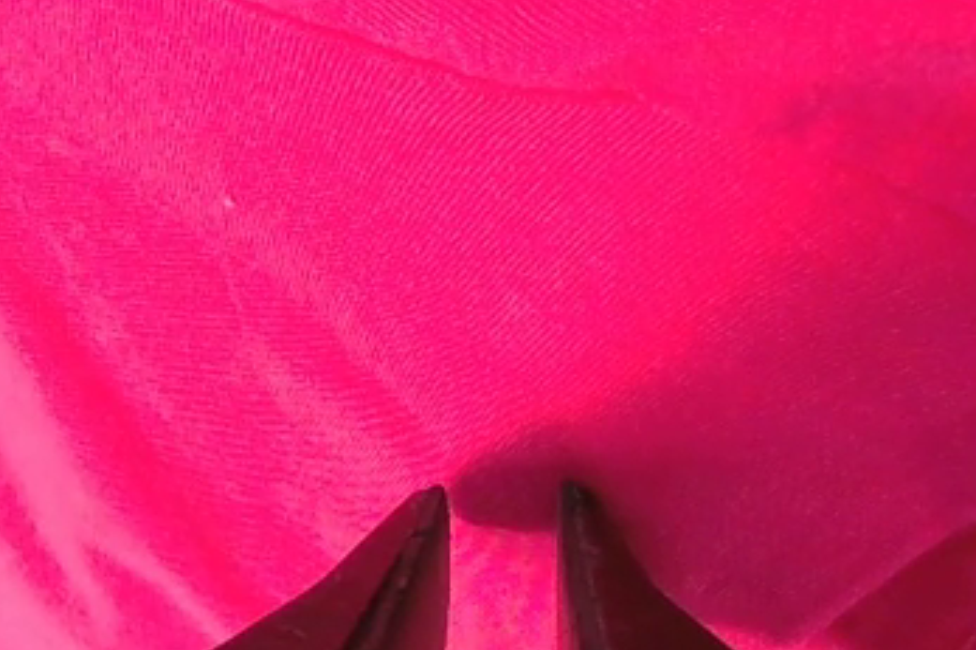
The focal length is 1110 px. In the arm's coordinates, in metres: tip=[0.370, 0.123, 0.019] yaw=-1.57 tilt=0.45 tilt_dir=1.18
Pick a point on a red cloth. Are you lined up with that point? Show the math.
Red cloth: at (845, 139)
Where the gripper would land: (505, 508)
Gap right in the picture ~ 0.035 m
Gap up in the picture ~ 0.062 m
Picture right, in the arm's axes = (cos(yaw), sin(yaw)) = (cos(-1.57), sin(-1.57)) = (0.001, -1.000)
Picture up, in the arm's axes = (-sin(yaw), cos(yaw)) = (1.000, 0.001)
Move = gap right * picture right + gap up * picture up = 0.035 * (0.001, -1.000) + 0.062 * (1.000, 0.001) = (0.062, -0.035) m
New position = tip + move = (0.370, 0.123) + (0.062, -0.035) = (0.432, 0.088) m
Length of the move = sqrt(0.062**2 + (-0.035)**2) = 0.071 m
Lined up (within 0.02 m)? 0.071 >= 0.02, so no
